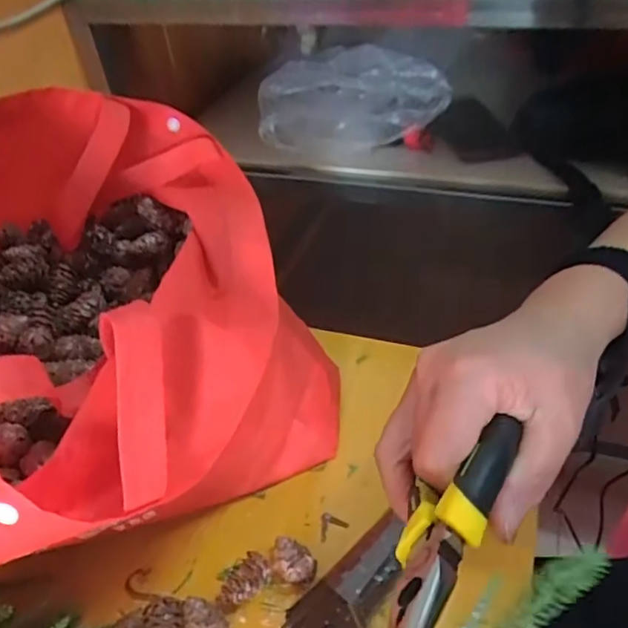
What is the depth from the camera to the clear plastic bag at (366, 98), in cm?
69.7
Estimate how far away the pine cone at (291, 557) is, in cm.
37.2
